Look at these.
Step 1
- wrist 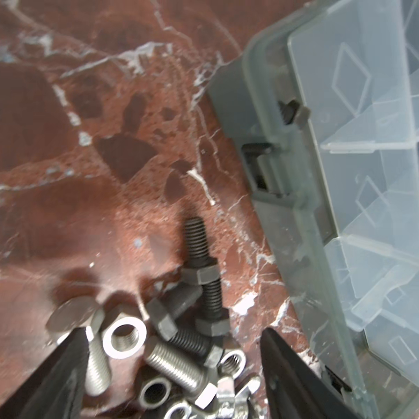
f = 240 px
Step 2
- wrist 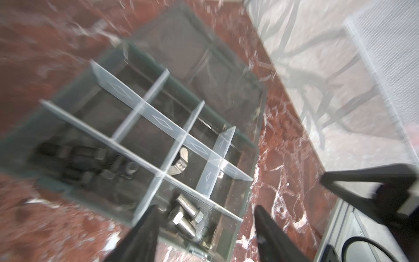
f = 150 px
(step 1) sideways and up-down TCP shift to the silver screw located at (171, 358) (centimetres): left: 0 / down: 5
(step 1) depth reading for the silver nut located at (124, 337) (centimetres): 14
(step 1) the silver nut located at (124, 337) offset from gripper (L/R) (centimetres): left: 3
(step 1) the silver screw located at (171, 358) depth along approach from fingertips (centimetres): 3
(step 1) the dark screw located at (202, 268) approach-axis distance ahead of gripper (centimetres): 4
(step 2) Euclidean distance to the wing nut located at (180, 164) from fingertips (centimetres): 16
